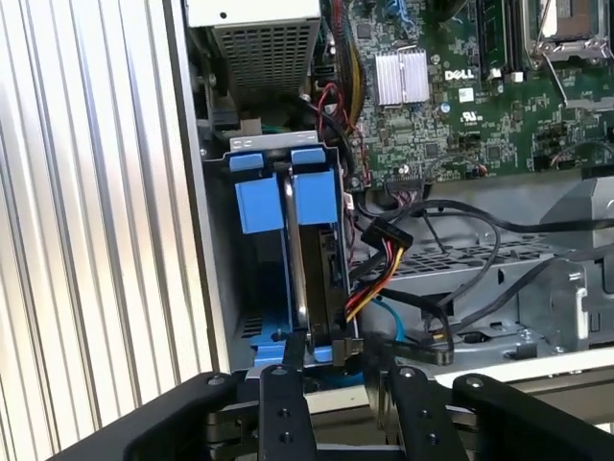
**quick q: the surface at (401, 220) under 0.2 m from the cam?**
no

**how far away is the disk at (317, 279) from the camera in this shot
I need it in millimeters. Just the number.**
204

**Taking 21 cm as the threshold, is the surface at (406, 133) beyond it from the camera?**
yes

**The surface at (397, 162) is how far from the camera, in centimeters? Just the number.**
33.3

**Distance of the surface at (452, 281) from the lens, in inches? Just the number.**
10.4

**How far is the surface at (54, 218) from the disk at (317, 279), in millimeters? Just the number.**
267

